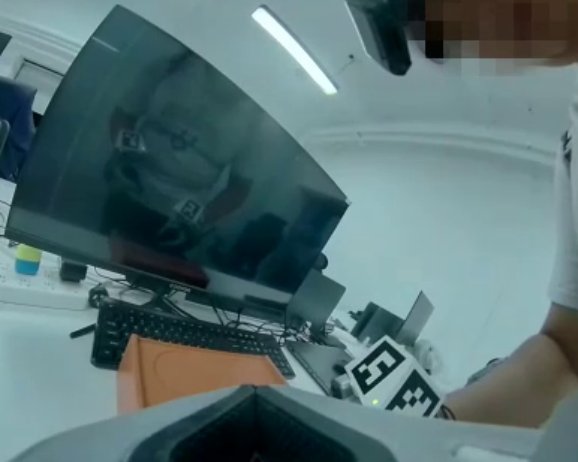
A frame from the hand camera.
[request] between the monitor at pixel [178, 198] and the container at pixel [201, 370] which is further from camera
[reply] monitor
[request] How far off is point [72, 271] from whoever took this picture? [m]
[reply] 0.300
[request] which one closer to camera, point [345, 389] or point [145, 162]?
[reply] point [345, 389]
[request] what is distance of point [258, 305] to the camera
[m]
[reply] 0.538
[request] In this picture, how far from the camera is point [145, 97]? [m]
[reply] 0.275
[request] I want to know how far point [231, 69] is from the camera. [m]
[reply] 3.178
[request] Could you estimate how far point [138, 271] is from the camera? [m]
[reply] 0.334
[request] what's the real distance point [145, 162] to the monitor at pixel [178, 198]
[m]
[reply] 0.078
